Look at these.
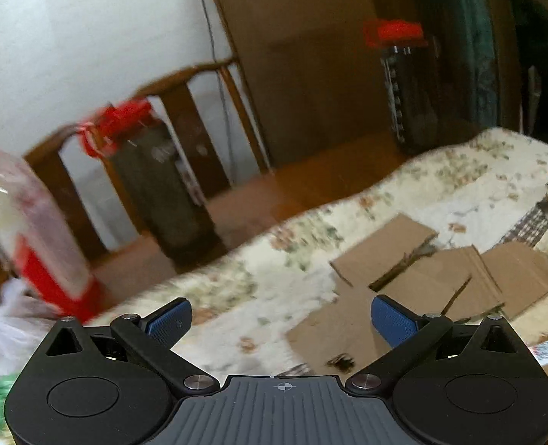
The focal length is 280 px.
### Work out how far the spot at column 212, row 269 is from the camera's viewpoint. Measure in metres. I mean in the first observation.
Approx. 0.253 m

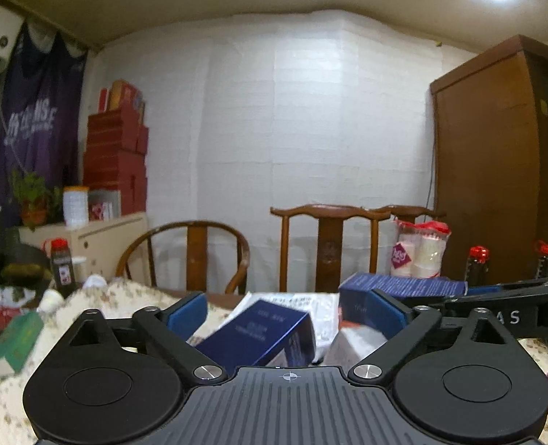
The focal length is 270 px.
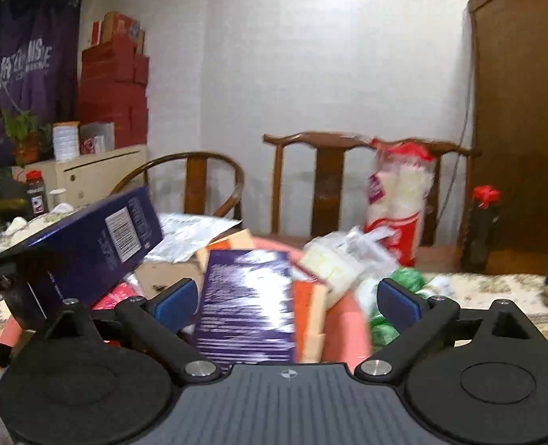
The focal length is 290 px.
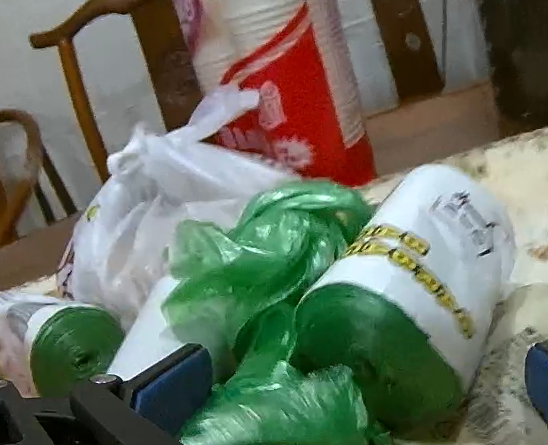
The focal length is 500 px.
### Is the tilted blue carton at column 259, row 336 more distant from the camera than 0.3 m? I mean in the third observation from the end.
No

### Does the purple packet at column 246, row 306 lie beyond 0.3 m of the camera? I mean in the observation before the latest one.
No

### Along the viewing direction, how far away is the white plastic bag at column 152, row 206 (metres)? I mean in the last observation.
Approx. 0.256 m

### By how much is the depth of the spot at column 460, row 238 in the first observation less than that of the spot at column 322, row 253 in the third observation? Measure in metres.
0.091 m

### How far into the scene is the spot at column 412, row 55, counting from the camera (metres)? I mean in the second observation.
Approx. 1.354 m

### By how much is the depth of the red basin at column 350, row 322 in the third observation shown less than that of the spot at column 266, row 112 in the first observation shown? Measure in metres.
0.869 m

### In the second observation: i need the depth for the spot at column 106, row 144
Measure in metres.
Approx. 1.150 m

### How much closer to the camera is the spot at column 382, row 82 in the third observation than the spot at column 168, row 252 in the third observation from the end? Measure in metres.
0.298 m

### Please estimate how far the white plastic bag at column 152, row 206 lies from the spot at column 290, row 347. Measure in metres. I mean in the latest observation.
Approx. 0.141 m

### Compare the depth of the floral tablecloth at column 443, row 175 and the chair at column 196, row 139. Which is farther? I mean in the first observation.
The chair

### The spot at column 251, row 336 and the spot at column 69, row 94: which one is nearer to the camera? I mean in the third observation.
The spot at column 251, row 336

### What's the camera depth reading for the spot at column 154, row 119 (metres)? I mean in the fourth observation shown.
Approx. 1.185 m

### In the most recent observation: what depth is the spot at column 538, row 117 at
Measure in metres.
Approx. 0.310 m

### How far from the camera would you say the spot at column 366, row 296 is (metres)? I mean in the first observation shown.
Approx. 0.166 m

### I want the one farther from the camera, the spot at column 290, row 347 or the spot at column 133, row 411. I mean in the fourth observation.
The spot at column 290, row 347

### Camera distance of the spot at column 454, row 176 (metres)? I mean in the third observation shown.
Approx. 1.273 m

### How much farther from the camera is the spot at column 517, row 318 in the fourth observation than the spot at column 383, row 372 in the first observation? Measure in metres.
0.102 m

